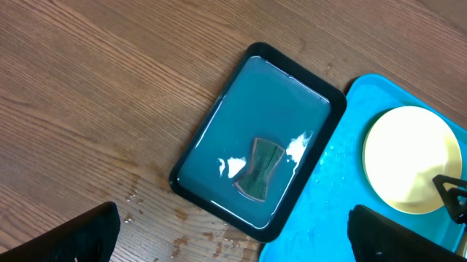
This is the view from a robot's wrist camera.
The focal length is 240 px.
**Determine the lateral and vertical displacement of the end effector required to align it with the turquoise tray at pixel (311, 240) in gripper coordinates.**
right: 129 mm, then down: 265 mm

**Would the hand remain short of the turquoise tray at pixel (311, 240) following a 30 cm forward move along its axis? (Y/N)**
N

